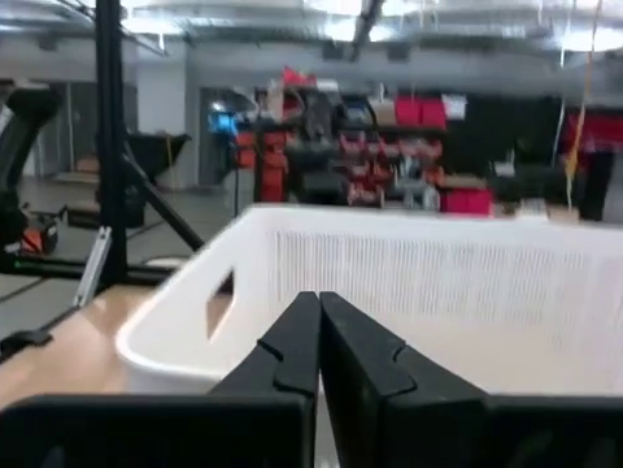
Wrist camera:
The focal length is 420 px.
For this image, determine the depth of the spot at pixel column 342, row 230. In cm, please.
39

Need depth of the spot at pixel column 77, row 225 from the camera. In cm, please.
347

dist the spot at pixel column 334, row 225 to the spot at pixel column 500, row 55? In cm, please.
439

Compute the depth of the spot at pixel column 152, row 104 in camera coordinates. In cm, please.
469

Guess how far the spot at pixel column 316, row 359 is from the lens. In cm, please.
7

Is the spot at pixel column 331, row 121 nearer the camera than the spot at pixel column 500, row 55, or is it the reverse?
spot at pixel column 331, row 121

depth of the spot at pixel column 334, row 225
In cm, please.
38

